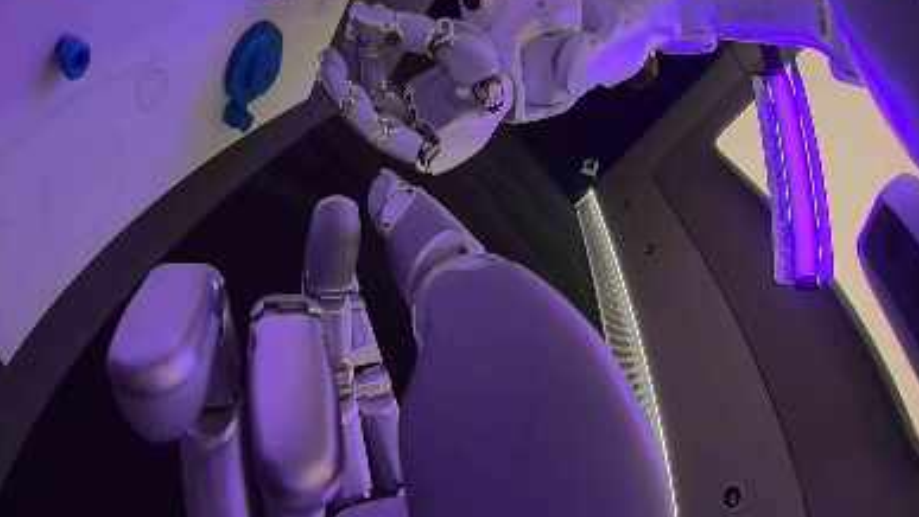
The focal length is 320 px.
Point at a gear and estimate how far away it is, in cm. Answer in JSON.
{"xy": [250, 58], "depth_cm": 19.6}
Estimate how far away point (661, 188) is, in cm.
209.7
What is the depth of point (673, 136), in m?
2.16
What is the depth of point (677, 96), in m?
2.22
